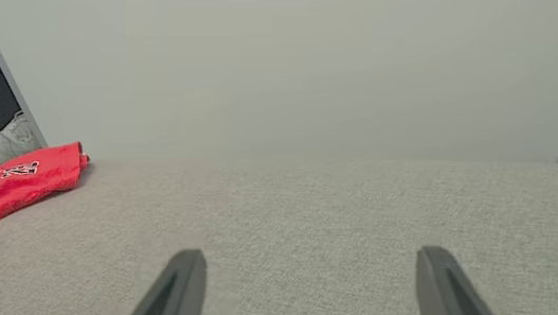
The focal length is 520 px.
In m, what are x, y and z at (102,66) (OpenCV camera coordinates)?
(-0.287, -0.147, 0.891)

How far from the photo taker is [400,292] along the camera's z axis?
233 mm

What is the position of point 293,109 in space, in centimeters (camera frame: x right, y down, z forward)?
(2.2, -6.5, 73.8)

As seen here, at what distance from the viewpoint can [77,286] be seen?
0.31 metres

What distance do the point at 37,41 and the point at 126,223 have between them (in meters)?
0.68

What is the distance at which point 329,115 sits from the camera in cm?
71.4

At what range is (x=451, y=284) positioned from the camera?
9.1 centimetres

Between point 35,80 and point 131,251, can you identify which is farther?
point 35,80

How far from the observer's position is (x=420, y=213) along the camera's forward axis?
29.5 centimetres

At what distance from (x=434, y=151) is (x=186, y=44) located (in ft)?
1.26

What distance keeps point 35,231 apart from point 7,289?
8.0 centimetres

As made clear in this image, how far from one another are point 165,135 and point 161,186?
1.558ft

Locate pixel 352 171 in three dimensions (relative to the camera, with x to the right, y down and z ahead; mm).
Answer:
(53, 10, 377)

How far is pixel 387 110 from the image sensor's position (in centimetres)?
66.9

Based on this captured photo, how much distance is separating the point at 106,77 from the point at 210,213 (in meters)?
0.61

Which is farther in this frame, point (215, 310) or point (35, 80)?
point (35, 80)

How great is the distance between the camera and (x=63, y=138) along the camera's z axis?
103.2cm

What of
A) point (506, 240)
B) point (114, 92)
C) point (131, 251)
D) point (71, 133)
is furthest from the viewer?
point (71, 133)

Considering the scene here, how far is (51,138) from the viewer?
1052 mm

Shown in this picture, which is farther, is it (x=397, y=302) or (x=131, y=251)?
(x=131, y=251)

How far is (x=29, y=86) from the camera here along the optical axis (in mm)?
1011

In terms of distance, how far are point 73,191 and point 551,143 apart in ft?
1.68

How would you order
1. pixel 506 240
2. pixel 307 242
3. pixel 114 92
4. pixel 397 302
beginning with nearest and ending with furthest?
1. pixel 397 302
2. pixel 506 240
3. pixel 307 242
4. pixel 114 92
